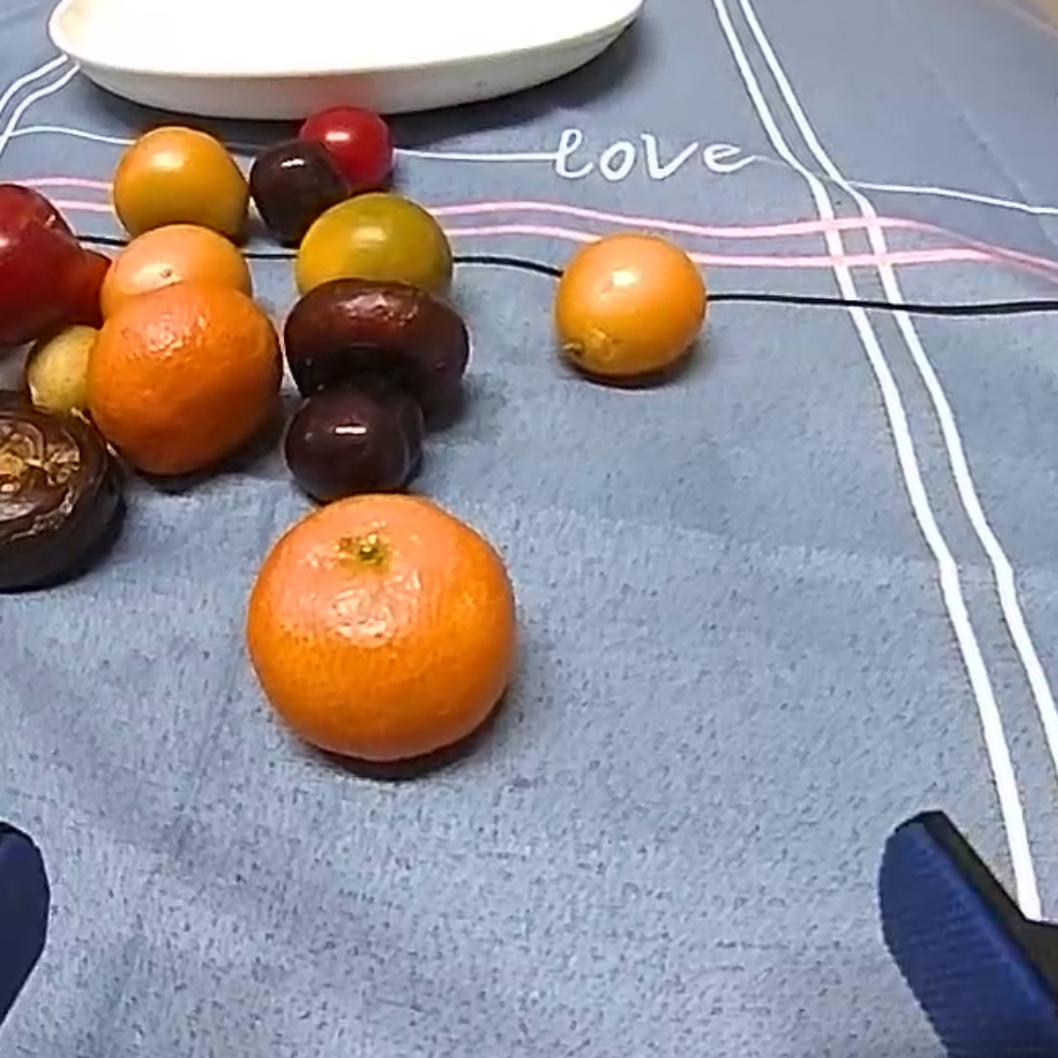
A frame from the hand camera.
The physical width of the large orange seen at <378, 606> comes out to 0.044 meters.
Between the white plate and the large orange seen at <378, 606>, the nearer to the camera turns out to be the large orange.
